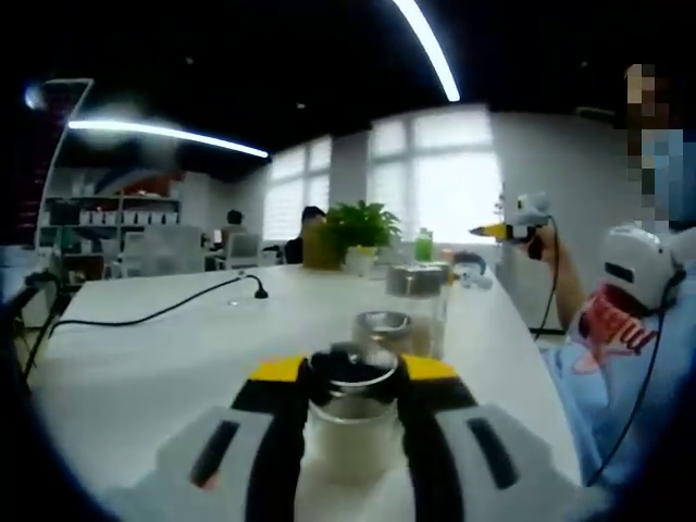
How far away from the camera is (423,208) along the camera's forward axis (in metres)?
2.550

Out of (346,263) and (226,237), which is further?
(226,237)

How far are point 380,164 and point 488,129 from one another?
1505 millimetres

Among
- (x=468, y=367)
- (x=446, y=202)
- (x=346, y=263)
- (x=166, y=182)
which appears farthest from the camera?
(x=166, y=182)

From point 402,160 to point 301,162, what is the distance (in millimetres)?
1851

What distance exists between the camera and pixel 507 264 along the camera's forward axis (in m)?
2.003

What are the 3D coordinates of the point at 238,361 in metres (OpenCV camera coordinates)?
(-0.138, 0.124, 0.226)

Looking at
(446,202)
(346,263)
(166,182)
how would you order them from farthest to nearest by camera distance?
(166,182), (446,202), (346,263)

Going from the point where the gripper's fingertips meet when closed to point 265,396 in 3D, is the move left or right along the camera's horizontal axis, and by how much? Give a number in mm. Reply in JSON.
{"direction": "left", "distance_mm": 33}

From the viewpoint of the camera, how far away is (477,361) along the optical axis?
0.772ft

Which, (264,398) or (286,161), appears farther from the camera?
(286,161)

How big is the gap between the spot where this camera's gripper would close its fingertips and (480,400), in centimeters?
15.2

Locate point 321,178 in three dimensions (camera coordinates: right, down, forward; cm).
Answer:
(-51.5, -122.8, 338.5)

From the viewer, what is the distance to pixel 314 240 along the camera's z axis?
46.61 inches

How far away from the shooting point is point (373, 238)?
1087 mm

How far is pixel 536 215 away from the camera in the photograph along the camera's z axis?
14.41 inches

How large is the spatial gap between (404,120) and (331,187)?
4.757 ft

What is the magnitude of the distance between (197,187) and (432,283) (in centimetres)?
551.0

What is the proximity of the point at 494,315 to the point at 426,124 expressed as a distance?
2781 mm

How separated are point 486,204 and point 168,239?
285.3 cm

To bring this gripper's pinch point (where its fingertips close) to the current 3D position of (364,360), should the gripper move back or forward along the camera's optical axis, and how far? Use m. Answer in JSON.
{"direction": "back", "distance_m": 0.025}

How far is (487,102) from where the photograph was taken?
1.948m

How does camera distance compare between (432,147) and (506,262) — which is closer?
(506,262)

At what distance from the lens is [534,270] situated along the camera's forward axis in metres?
1.823

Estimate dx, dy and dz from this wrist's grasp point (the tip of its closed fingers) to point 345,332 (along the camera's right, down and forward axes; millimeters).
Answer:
(-12, 69, 226)

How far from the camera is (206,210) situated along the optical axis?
430.3cm

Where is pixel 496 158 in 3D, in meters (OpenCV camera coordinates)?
(1.598, -1.115, 2.016)
